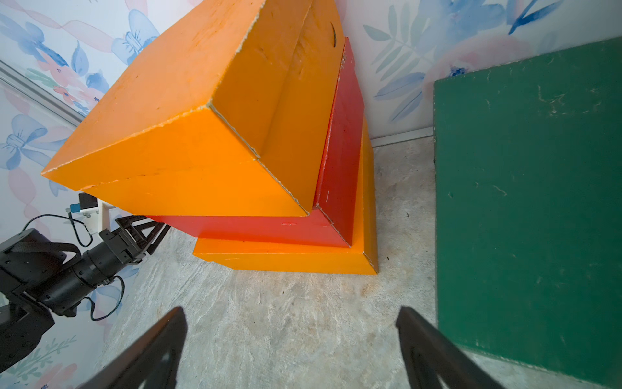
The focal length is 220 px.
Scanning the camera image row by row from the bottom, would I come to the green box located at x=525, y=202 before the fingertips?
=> No.
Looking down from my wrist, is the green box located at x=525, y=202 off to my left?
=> no
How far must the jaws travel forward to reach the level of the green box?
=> Looks like 13.4 centimetres.
